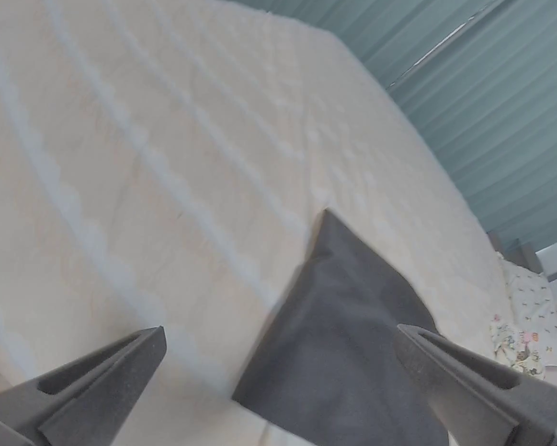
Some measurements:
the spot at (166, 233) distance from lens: 16.5 cm
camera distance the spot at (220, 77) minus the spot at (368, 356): 7.8 cm
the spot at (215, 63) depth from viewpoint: 29.3 cm
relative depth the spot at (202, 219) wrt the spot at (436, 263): -27.2 cm
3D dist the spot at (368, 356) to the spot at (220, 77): 35.3 cm
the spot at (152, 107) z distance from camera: 19.9 cm
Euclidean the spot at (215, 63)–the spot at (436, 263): 53.7 cm
